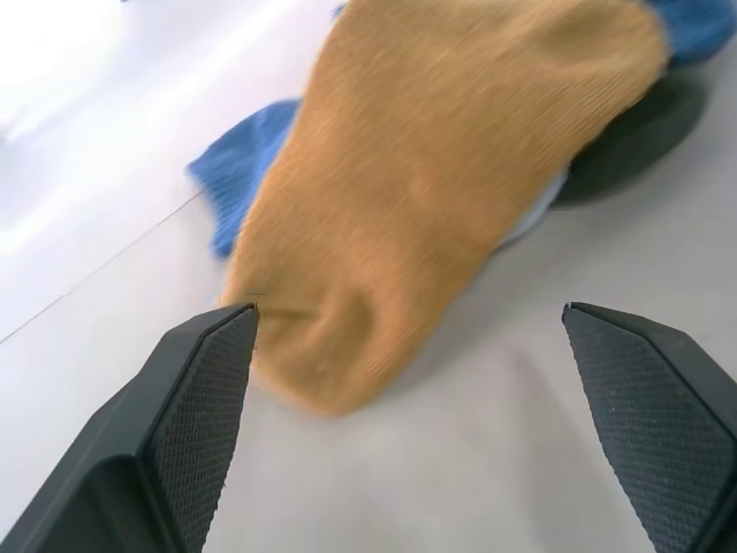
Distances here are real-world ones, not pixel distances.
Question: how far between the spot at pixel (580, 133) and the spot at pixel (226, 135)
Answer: Around 0.145 m.

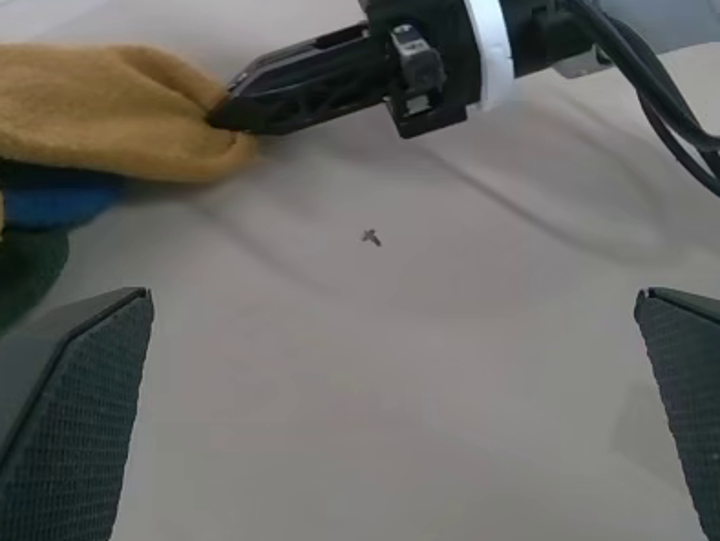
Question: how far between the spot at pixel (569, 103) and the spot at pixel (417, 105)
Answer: Around 0.114 m.

